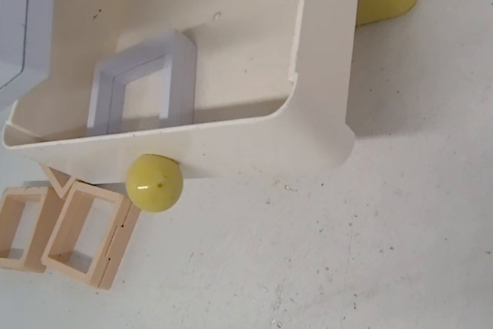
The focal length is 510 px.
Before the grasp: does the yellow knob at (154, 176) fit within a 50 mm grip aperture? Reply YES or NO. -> YES.
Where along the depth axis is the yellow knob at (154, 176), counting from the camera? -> 10.2 in.
